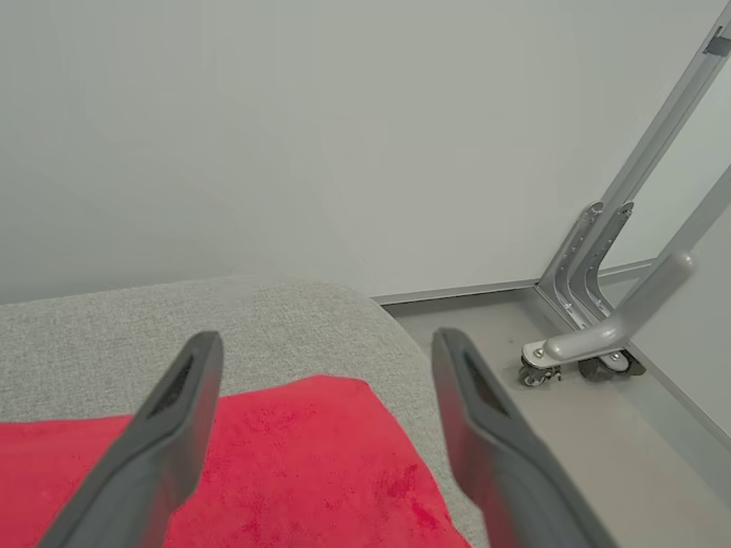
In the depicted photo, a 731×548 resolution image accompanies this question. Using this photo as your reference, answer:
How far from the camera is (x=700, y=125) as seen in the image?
66.0cm

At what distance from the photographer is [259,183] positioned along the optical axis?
0.529 meters

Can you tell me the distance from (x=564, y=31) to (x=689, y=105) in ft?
0.702

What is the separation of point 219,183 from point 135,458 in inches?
18.44

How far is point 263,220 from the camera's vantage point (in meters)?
0.567

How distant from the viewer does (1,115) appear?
39.2cm

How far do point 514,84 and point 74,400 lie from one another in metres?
0.503

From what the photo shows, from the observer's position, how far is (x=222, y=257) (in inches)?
23.10

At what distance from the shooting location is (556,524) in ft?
0.232

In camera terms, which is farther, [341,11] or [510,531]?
[341,11]

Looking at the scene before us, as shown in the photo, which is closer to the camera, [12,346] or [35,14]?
[12,346]

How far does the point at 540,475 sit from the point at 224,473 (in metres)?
0.149

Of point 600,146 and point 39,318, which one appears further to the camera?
point 600,146

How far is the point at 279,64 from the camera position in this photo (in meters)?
0.447

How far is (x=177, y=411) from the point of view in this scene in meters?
0.082

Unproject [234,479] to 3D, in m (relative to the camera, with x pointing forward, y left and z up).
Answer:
(0.195, 0.049, -0.077)

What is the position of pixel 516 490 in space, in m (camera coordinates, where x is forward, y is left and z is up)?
(0.076, -0.021, -0.030)
